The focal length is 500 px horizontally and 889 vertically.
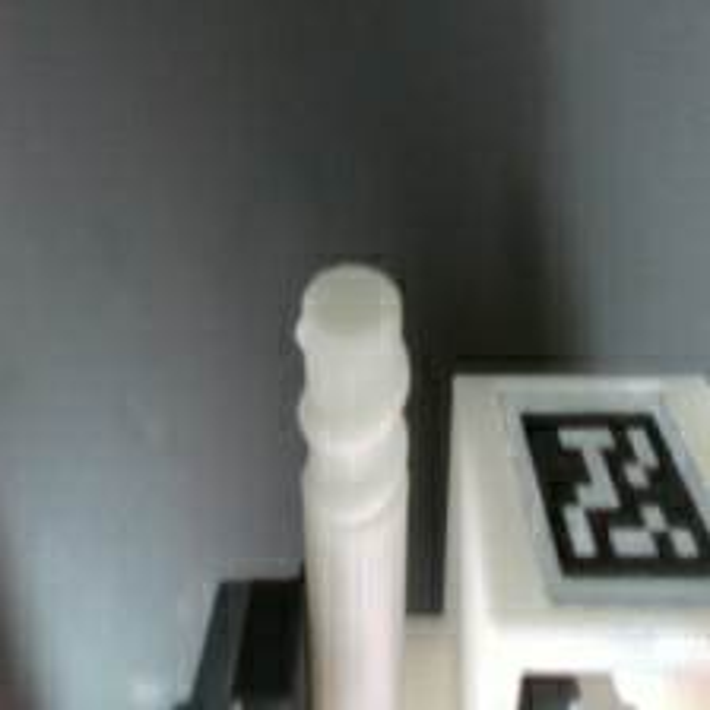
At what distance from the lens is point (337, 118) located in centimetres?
10.6

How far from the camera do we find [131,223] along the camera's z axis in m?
0.11

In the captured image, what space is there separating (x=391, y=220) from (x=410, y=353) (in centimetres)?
2.0

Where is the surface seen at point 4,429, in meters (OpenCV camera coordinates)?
(-0.093, 0.012, 0.131)

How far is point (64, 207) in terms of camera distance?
0.371 feet

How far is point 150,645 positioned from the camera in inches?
5.97

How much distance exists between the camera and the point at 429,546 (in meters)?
0.14

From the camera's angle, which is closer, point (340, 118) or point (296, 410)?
point (340, 118)

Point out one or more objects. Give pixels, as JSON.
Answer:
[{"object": "ridged white peg", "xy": [350, 413]}, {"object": "tagged block", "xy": [603, 492]}]

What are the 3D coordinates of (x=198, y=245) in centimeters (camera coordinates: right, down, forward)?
(-3.7, -1.3, 11.5)

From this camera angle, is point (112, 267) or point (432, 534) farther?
point (432, 534)

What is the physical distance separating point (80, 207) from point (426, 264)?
78 mm

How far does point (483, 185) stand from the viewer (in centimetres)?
11.0

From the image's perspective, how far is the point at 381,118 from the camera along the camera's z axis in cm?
10.6

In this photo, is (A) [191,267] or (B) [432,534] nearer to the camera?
(A) [191,267]

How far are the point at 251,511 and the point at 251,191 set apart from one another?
2.04 inches

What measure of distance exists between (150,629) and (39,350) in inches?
2.20

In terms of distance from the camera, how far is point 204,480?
134 millimetres
